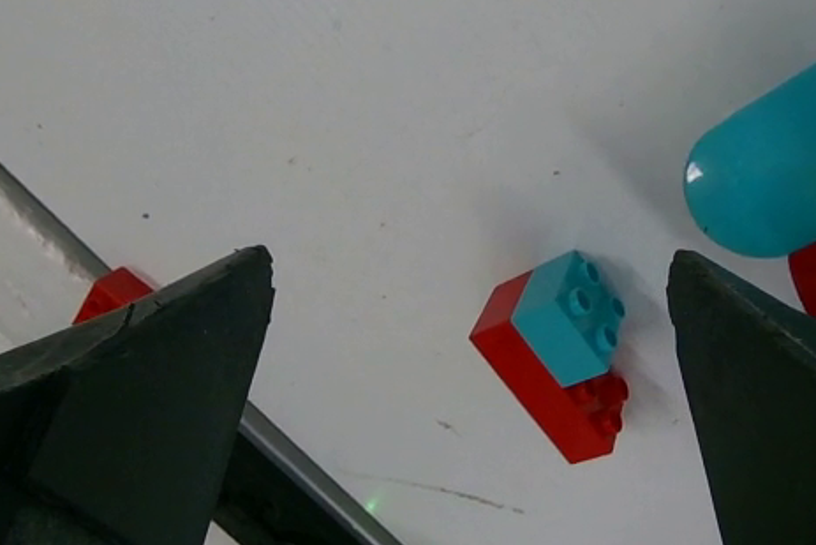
The answer for where the red-teal brick at (557, 350) is vertically in the image relative to the teal capsule at (813, 150) is down.
If the teal capsule at (813, 150) were picked up and set down at the red-teal brick at (557, 350), it would have traveled across the image to the left.
